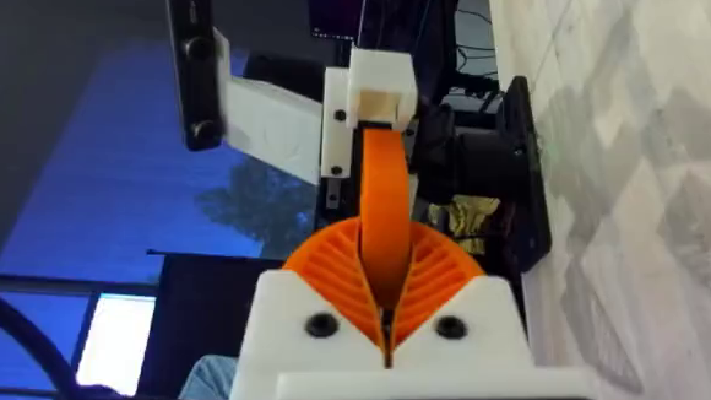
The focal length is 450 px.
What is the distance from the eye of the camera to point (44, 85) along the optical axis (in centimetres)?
258.7

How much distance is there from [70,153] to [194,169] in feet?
2.156

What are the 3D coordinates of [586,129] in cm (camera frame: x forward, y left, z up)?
(33.5, -17.7, 5.4)

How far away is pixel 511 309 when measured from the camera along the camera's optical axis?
12.2 centimetres

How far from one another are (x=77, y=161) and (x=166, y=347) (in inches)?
50.34

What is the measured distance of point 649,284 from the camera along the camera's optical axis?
0.819ft

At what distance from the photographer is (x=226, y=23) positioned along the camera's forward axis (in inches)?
109.61

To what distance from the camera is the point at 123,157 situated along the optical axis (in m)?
2.475

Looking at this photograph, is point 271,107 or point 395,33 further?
point 395,33

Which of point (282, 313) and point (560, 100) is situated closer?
point (282, 313)

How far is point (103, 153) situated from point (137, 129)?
0.217m

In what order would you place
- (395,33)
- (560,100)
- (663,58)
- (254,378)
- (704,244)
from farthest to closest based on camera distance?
(395,33) > (560,100) > (663,58) > (704,244) > (254,378)

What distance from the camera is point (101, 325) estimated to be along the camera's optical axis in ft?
7.335

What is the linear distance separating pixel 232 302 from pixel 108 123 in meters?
1.381

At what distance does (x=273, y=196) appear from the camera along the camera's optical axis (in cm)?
243.6

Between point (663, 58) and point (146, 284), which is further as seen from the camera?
point (146, 284)

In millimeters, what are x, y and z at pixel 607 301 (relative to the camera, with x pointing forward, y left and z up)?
(288, -166, -67)

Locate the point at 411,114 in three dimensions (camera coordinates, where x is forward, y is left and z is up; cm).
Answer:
(23.3, -2.9, 4.5)

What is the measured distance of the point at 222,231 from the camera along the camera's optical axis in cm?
237.1

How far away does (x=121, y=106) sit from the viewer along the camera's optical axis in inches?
101.02

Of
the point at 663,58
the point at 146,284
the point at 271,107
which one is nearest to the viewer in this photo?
the point at 663,58

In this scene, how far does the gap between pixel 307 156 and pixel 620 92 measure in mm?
218

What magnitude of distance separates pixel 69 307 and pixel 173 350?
0.837 m
